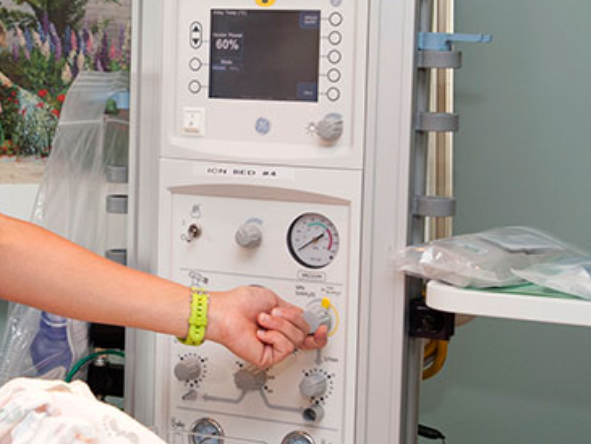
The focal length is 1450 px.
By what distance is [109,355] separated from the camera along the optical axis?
5.98 feet

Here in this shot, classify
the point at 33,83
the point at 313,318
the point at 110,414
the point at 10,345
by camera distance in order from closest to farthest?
the point at 110,414 < the point at 313,318 < the point at 10,345 < the point at 33,83

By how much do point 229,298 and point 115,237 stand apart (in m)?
0.31

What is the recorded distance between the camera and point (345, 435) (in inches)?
64.0

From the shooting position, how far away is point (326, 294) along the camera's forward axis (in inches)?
64.0

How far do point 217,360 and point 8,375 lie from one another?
1.36 feet

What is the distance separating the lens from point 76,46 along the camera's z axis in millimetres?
2279

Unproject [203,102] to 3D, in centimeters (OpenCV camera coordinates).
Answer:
(-11, -14, 166)

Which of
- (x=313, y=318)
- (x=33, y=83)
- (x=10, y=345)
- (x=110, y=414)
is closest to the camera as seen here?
(x=110, y=414)

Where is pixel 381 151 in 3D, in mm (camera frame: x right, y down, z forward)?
(91, -76, 1590)

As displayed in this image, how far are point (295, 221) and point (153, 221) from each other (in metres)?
0.18

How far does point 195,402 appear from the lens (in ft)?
5.56

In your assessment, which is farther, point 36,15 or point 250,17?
point 36,15

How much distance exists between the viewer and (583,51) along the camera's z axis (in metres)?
2.21

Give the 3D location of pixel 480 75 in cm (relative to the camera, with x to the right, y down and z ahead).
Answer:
(27, -22, 222)

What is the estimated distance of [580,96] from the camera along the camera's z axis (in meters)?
2.22

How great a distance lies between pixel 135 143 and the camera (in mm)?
1700

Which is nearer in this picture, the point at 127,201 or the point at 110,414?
the point at 110,414

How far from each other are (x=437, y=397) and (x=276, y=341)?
0.74 meters

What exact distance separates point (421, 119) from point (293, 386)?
0.33 metres

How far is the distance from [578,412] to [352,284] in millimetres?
798

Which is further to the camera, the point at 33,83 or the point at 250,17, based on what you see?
the point at 33,83

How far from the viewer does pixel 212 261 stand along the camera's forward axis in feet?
5.51
